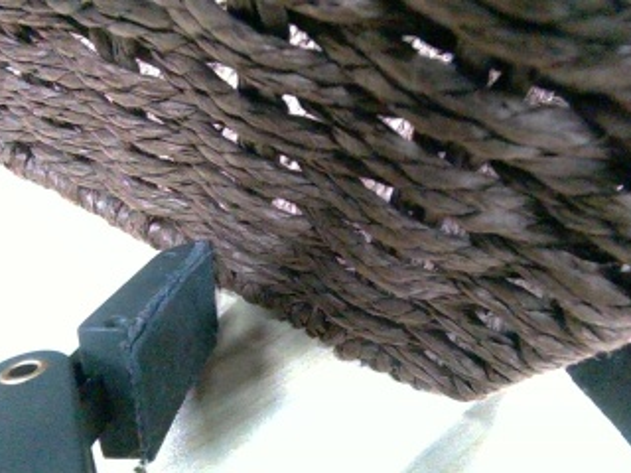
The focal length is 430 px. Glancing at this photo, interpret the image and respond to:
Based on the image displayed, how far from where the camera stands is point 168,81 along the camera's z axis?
68 millimetres

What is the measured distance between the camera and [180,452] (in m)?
0.094

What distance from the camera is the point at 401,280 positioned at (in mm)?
70

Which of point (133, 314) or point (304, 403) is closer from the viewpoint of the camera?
point (133, 314)

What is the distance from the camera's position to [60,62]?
77 millimetres

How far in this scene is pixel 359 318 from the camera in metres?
0.090

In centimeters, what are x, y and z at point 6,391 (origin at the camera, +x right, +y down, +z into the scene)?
(-3.8, 1.9, 5.5)

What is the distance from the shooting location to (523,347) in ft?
0.207

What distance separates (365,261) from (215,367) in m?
0.053

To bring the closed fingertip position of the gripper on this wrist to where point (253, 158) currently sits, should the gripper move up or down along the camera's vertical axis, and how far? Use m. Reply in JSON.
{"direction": "up", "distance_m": 0.021}

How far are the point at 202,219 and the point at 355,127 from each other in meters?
0.055

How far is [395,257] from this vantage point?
6.8cm

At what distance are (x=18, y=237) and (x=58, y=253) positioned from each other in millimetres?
12

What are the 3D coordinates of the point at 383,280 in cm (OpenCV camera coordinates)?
(1.2, 0.8, 7.3)

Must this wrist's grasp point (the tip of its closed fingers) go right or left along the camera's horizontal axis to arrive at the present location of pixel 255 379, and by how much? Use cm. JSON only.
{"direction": "left", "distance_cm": 3.0}

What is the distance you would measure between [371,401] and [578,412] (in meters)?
0.051

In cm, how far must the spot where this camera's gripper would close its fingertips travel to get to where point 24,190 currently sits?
10.1

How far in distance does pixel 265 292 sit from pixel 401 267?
0.045m

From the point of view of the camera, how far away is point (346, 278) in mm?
83

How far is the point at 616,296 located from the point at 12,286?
0.420 ft

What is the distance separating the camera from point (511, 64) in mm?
34

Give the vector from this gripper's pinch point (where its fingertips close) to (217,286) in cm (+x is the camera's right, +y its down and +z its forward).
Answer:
(-4.1, 0.6, 0.1)

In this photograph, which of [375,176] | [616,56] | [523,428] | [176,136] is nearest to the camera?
[616,56]

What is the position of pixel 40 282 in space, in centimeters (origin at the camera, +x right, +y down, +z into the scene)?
(-7.0, 1.2, 11.3)

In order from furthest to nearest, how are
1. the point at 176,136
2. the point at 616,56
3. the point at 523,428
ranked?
the point at 523,428, the point at 176,136, the point at 616,56

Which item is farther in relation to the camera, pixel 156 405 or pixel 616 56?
pixel 156 405

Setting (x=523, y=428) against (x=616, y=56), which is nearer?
(x=616, y=56)
